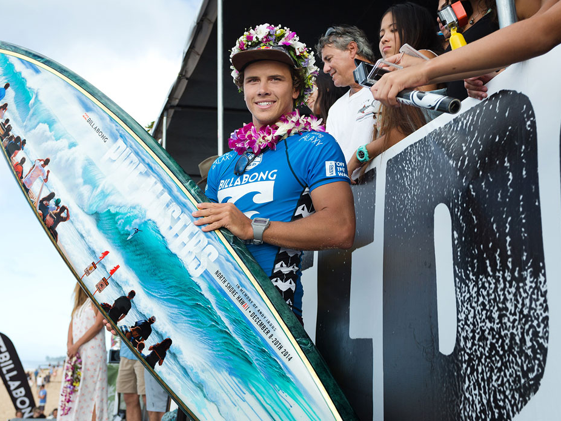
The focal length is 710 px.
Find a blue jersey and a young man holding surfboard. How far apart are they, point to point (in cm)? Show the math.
Blue jersey: pixel (279, 195), depth ~ 199.8 cm
Young man holding surfboard: pixel (280, 166), depth ~ 202.0 cm
Difference in the image plane ~ 8.6 cm
Depth difference = 202.0 - 199.8 = 2.2 cm
Total distance = sqrt(difference in the image plane**2 + depth difference**2) = sqrt(8.6**2 + 2.2**2) = 8.9 cm
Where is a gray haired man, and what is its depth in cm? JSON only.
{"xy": [358, 97], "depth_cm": 279.7}
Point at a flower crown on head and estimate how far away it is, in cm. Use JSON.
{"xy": [285, 42], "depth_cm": 217.0}
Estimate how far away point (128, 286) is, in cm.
213.6
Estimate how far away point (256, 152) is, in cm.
209.9
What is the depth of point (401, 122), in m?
2.183
